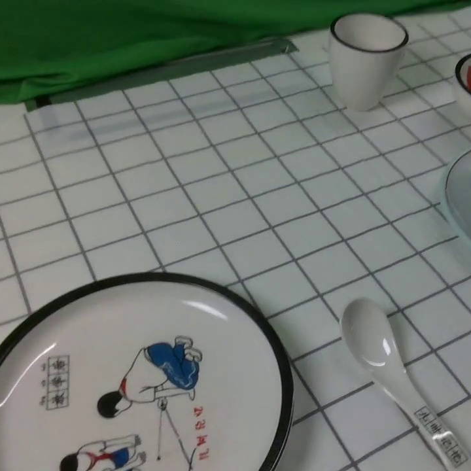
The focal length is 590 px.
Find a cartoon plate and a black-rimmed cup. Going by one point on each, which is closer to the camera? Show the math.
Cartoon plate: pixel (138, 375), depth: about 38.0 cm
Black-rimmed cup: pixel (367, 36), depth: about 61.5 cm
Compare the depths: 38.0 < 61.5
Closer to the camera: cartoon plate
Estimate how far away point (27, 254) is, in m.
0.450
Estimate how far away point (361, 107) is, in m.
0.613
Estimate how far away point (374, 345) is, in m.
0.406
